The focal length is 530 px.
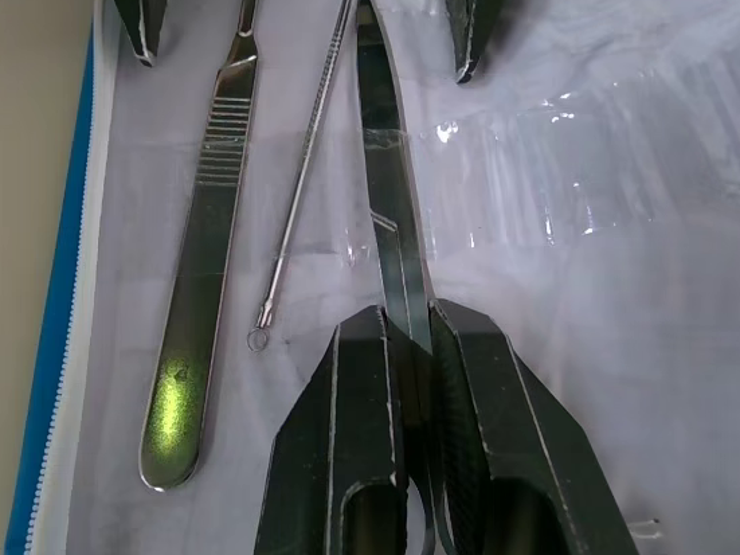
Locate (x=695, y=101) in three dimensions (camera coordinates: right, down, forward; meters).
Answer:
(0.069, -0.037, 0.114)

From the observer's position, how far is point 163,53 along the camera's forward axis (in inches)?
5.02

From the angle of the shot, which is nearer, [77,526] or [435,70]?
[77,526]

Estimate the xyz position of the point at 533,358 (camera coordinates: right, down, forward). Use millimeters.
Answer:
(31, 15, 100)

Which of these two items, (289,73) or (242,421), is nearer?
(242,421)

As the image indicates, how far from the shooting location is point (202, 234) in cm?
11.1

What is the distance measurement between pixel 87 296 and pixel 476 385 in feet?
0.267

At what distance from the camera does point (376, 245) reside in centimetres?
11.0

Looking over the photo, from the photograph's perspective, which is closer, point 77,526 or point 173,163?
point 77,526

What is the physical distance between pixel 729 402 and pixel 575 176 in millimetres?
51

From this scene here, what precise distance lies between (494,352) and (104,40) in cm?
12.2

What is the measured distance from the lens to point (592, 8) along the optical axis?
126mm

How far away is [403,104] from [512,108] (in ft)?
0.081

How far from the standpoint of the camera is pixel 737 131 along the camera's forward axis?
11.0 cm

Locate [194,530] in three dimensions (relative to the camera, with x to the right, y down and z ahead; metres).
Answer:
(-0.030, 0.044, 0.088)

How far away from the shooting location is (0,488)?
95mm

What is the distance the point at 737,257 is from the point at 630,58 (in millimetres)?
50

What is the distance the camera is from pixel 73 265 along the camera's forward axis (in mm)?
111

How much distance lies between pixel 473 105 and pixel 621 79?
0.033 meters

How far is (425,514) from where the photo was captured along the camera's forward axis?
0.282 feet

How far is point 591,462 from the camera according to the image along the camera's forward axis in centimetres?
6.1
